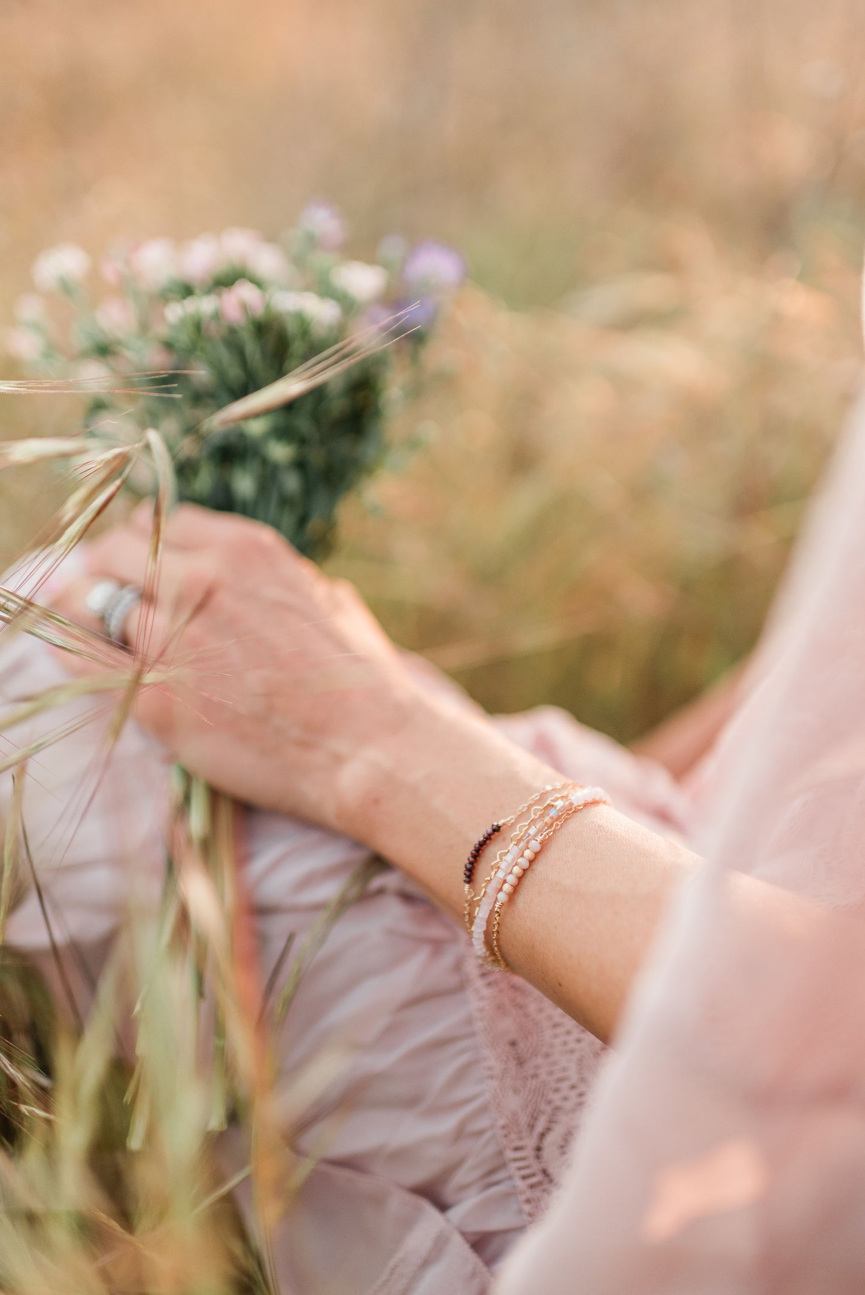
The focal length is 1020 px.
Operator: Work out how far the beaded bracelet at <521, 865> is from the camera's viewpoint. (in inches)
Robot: About 12.3 inches from the camera.
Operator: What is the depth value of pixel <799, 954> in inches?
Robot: 8.3 inches from the camera.
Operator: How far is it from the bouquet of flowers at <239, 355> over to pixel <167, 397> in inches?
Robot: About 1.3 inches.
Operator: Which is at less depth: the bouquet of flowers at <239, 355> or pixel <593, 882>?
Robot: That would be pixel <593, 882>.
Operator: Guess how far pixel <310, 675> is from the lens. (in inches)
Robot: 15.4 inches, roughly.
